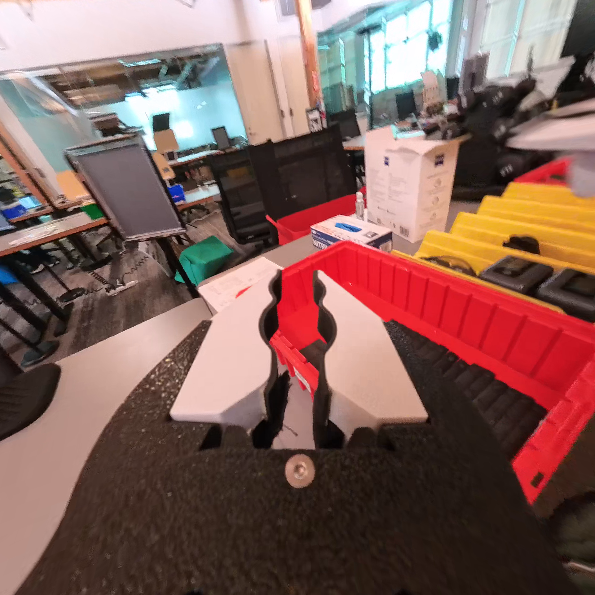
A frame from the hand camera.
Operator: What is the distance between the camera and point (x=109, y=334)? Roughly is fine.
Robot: About 201cm.
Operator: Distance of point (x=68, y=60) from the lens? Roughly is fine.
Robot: About 399cm.
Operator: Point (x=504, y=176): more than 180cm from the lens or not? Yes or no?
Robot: No.
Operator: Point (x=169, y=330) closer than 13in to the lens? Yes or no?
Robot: No.
